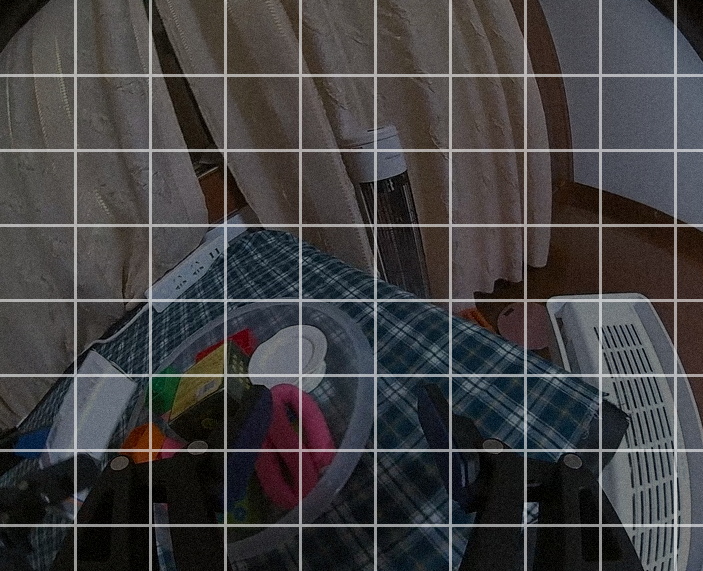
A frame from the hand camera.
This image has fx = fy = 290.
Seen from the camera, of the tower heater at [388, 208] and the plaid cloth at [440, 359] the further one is the tower heater.
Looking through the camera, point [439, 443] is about 3.2 inches away.
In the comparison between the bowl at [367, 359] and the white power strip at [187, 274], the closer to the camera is the bowl.
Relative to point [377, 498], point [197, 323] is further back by 8.8 inches.
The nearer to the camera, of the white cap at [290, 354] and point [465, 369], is point [465, 369].
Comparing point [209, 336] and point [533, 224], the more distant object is point [533, 224].
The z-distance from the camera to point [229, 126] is 18.9 inches.
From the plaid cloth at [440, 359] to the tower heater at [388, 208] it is 18.7 inches.
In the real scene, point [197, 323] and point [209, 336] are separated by 4.3 inches, point to point.
